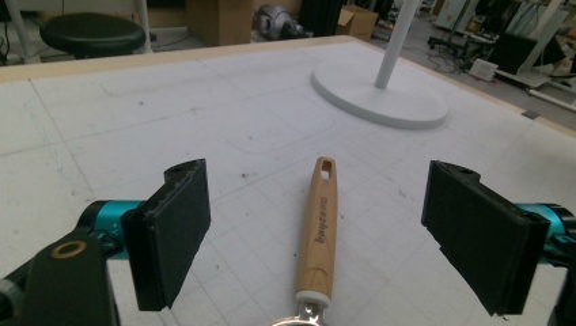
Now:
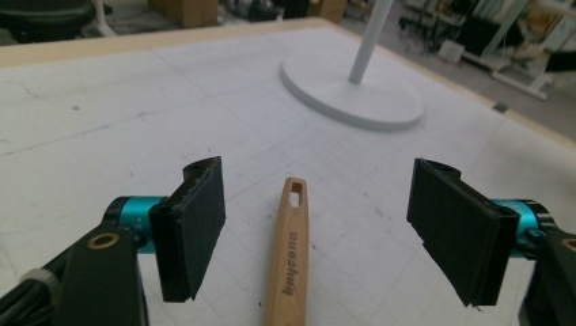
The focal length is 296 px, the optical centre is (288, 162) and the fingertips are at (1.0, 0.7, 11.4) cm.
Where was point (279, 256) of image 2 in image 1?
[312, 215]
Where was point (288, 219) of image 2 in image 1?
[320, 187]
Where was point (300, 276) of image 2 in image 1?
[330, 231]
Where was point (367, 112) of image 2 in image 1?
[392, 112]
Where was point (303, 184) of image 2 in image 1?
[333, 162]
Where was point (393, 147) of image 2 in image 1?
[417, 142]
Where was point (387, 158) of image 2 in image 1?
[411, 151]
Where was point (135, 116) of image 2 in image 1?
[188, 110]
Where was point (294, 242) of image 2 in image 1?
[324, 204]
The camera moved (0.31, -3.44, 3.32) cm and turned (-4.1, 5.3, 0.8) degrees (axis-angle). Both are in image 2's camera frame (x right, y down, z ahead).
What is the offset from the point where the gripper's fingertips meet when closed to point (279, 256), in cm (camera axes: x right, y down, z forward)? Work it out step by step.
Same point in image 1: (312, 215)
Lens distortion: small
Corrected for the turn = (312, 215) rotated by (4.1, -5.3, -0.8) degrees = (285, 193)
Disparity in y = 193 - 256 = -63 px
Pixels from centre = 193 - 162 = 31 px
Depth = (focal length * move down - pixels from centre * move ahead) / disparity = (296 * (-3.44) - 31 * 3.32) / (-63) = (-1018.24 - 102.92) / (-63) = -1121.16 / (-63) = 17.8 cm
Right of the camera = (x - centre x) * depth / focal length = (279 - 288) * 17.8 / 296 = -0.5 cm
Down from the camera = (y - centre y) * depth / focal length = (256 - 162) * 17.8 / 296 = 5.7 cm
From the fingertips = (right, down, depth) - fingertips = (-0.5, 5.7, 17.8) - (1.0, 0.7, 11.4) = (-1.5, 5.0, 6.4) cm
Would closing now pinch that exact spot? no
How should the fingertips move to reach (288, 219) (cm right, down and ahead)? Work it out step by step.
Same point in image 1: (320, 187)
Lens distortion: small
Corrected for the turn = (320, 187) rotated by (4.1, -5.3, -0.8) degrees = (293, 165)
Disparity in y = 165 - 219 = -54 px
Pixels from centre = 165 - 162 = 3 px
Depth = (focal length * move down - pixels from centre * move ahead) / disparity = (296 * (-3.44) - 3 * 3.32) / (-54) = (-1018.24 - 9.96) / (-54) = -1028.2 / (-54) = 19.0 cm
Right of the camera = (x - centre x) * depth / focal length = (288 - 288) * 19.0 / 296 = 0.0 cm
Down from the camera = (y - centre y) * depth / focal length = (219 - 162) * 19.0 / 296 = 3.7 cm
From the fingertips = (right, down, depth) - fingertips = (0.0, 3.7, 19.0) - (1.0, 0.7, 11.4) = (-1.0, 3.0, 7.6) cm
Would closing now pinch that exact spot? no
